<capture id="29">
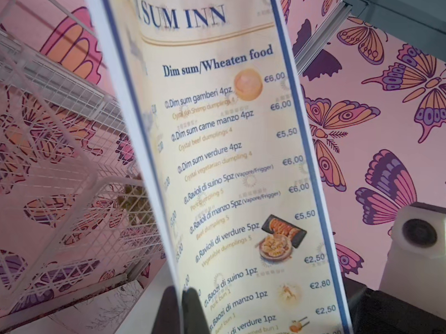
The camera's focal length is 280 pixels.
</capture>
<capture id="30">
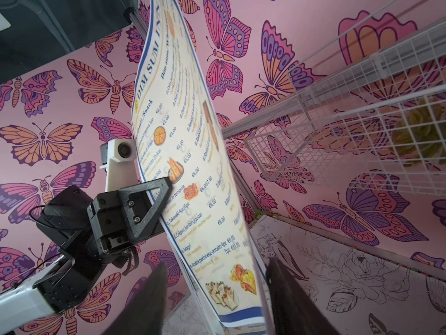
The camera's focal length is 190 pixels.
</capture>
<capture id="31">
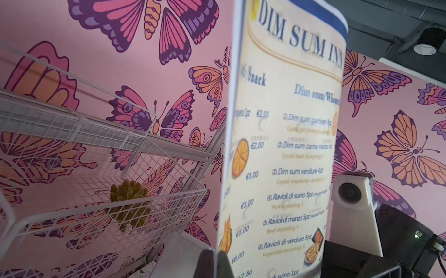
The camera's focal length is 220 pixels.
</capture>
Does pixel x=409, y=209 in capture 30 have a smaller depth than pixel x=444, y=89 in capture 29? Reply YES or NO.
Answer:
YES.
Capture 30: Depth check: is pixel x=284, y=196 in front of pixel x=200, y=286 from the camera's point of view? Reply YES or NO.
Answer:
NO.
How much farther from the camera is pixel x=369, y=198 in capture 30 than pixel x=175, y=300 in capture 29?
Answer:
0.336m.
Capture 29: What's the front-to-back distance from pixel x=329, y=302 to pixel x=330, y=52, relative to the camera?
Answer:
~0.638m.
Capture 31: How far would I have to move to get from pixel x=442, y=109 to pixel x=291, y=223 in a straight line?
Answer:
~0.774m.
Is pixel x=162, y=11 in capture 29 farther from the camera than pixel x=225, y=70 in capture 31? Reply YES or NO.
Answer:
NO.
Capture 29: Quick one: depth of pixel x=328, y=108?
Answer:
~0.790m.
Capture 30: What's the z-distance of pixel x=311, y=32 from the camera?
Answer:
~0.317m.
